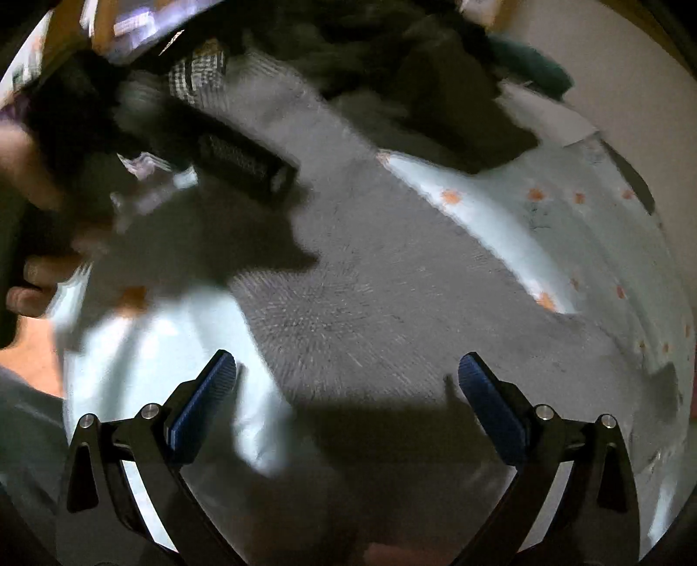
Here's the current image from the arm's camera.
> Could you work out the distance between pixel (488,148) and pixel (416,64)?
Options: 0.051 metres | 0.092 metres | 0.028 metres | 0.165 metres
0.165 metres
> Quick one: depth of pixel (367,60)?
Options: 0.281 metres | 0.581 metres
0.281 metres
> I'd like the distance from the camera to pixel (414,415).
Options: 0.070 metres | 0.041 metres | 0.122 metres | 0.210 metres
0.122 metres
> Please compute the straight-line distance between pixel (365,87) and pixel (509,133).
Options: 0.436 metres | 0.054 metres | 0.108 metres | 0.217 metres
0.217 metres
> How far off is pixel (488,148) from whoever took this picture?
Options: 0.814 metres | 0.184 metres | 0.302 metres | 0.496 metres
0.302 metres
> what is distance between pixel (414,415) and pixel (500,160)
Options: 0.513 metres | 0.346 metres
0.346 metres
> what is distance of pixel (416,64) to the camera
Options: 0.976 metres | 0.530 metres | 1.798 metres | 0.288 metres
0.288 metres
